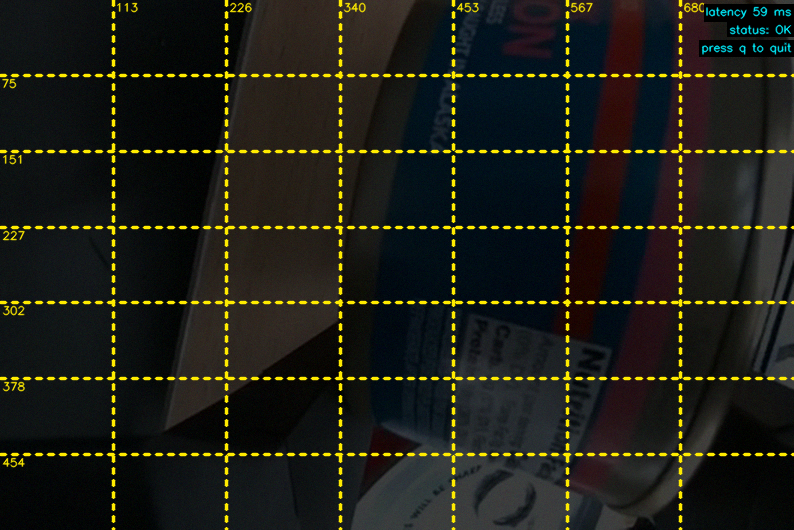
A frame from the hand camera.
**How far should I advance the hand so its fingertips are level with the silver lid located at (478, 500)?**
2.0 centimeters

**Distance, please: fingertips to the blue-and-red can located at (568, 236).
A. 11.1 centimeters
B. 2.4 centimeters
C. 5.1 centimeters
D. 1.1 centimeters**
C.

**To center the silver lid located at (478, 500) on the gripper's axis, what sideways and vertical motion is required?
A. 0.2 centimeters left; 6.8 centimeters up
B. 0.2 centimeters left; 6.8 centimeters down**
B.

